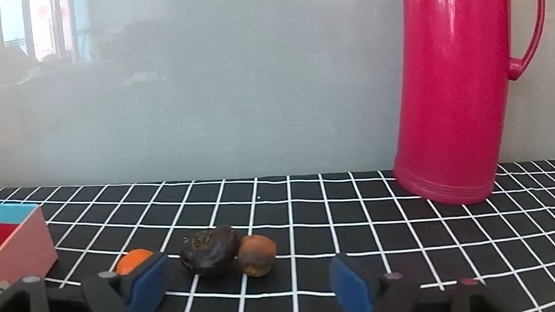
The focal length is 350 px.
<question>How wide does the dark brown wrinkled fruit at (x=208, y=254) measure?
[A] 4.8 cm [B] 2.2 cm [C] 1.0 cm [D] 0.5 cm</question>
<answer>A</answer>
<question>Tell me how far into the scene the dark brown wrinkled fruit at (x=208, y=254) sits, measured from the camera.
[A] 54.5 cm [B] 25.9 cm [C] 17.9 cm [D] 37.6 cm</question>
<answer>B</answer>
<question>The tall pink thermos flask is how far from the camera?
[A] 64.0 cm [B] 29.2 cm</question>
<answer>B</answer>
